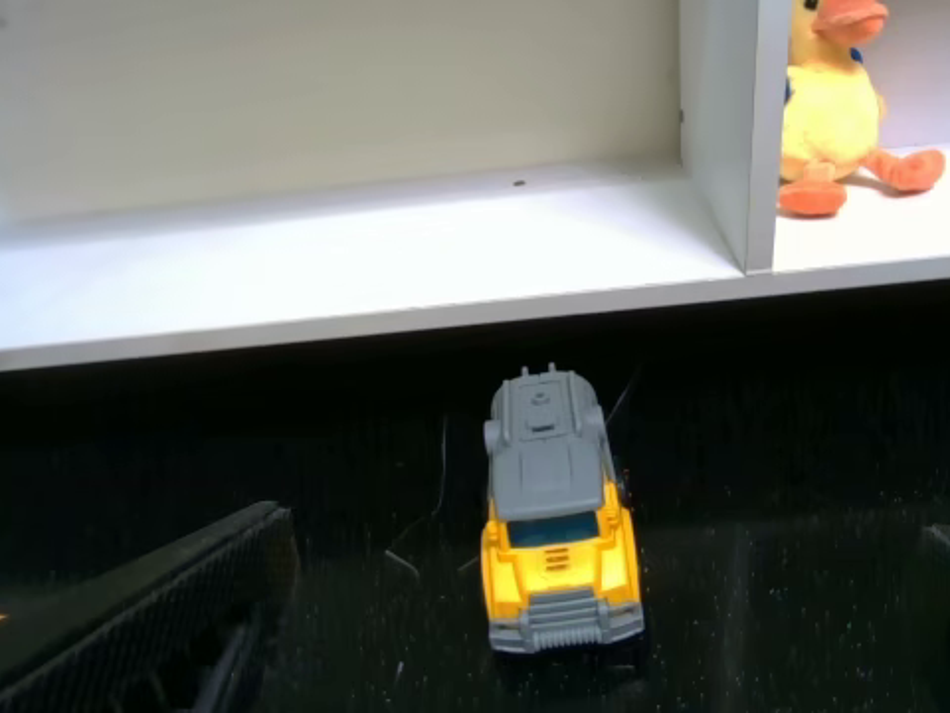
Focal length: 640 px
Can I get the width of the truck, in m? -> 0.05 meters
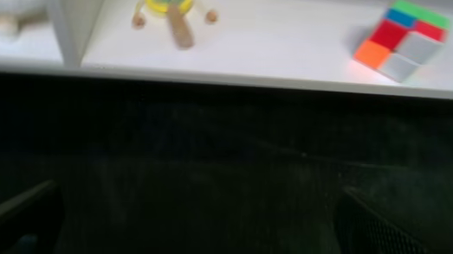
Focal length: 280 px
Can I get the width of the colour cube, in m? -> 0.05 meters
